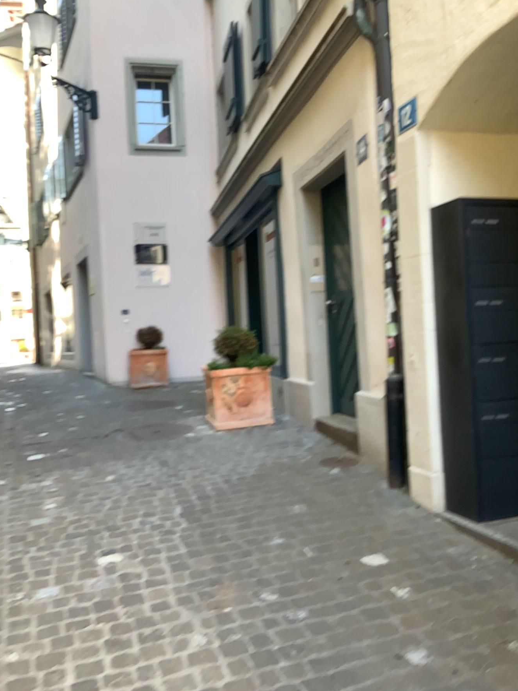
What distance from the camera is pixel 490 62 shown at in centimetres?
301

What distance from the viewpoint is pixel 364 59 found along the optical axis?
4028 millimetres

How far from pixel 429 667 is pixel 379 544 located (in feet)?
3.28

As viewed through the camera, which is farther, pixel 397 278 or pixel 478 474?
pixel 397 278

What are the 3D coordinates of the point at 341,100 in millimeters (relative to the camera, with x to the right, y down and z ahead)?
(591, -1751, 4452)

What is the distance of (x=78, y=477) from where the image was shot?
14.5 ft

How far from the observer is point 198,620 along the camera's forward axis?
2.48 m

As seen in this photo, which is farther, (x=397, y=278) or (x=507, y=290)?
(x=397, y=278)

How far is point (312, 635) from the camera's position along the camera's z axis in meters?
2.35

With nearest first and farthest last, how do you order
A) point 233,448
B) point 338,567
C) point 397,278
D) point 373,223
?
1. point 338,567
2. point 397,278
3. point 373,223
4. point 233,448

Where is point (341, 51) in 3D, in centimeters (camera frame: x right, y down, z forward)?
(59, -209, 441)

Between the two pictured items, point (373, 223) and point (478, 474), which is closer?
point (478, 474)

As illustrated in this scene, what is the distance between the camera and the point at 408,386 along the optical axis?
3.74 metres

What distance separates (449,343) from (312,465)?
1.47m

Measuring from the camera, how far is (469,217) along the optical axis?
3.37 m

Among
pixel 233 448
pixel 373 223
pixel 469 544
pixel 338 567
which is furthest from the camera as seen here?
pixel 233 448

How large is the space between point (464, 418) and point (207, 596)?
1644 millimetres

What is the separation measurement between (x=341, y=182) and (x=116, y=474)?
9.16 ft

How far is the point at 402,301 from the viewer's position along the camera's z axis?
148 inches

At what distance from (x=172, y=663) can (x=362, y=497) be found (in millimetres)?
1824

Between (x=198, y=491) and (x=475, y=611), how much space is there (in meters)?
1.95

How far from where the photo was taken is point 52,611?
2.62 meters

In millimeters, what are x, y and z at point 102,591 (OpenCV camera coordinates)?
(-685, 1073, 2758)
